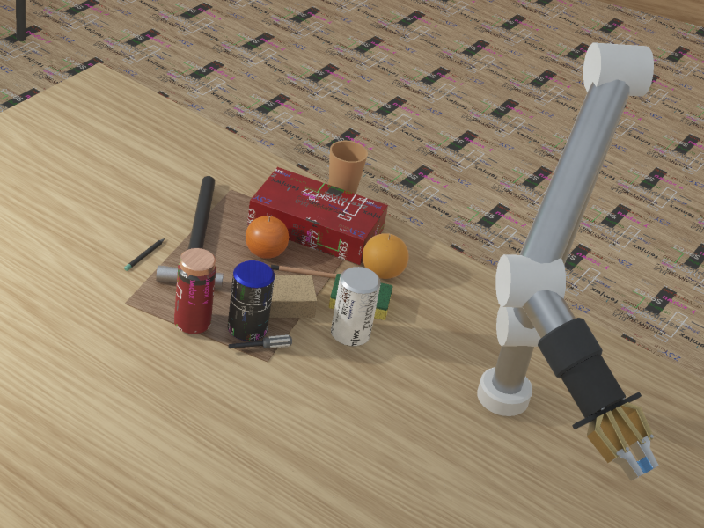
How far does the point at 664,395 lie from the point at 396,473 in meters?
0.509

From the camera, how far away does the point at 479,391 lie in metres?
2.125

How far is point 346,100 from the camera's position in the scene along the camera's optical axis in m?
3.997

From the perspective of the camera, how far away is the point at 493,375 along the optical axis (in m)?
2.131

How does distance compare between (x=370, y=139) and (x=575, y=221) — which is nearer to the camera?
(x=575, y=221)

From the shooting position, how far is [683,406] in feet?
7.182

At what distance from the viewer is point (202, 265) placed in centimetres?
207.7

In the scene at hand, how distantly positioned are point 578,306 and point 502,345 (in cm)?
140.2

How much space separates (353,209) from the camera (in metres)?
2.383

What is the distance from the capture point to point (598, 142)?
65.06 inches

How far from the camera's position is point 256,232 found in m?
2.289

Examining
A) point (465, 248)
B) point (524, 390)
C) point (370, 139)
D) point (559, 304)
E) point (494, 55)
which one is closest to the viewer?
point (559, 304)

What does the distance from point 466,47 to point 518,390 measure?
2423mm

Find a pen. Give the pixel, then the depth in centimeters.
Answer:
(304, 271), 230.8 centimeters

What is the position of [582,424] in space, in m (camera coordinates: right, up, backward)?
(0.270, -0.189, -1.564)

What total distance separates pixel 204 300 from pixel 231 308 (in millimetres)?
49

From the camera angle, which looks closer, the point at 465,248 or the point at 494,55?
the point at 465,248

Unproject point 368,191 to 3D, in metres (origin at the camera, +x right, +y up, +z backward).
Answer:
(0.045, 0.199, -3.652)
